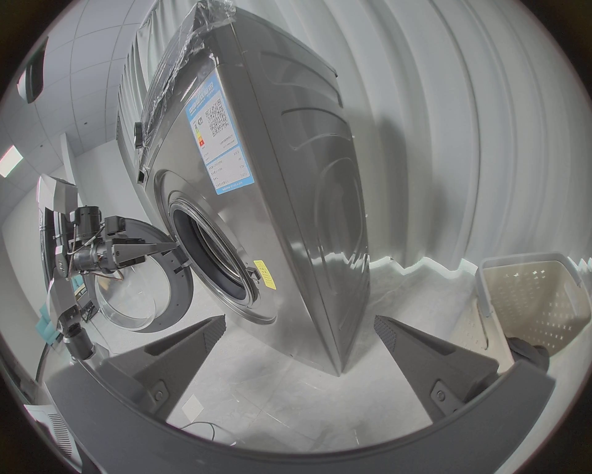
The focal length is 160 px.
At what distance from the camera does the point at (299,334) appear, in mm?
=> Looks like 299 mm.
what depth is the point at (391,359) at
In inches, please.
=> Approximately 15.8 in.
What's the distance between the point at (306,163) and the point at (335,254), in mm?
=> About 157 mm, straight-line.
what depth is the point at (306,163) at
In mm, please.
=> Depth: 188 mm.
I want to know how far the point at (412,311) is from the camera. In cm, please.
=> About 51.9 cm from the camera.
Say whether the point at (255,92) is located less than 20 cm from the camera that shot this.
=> yes
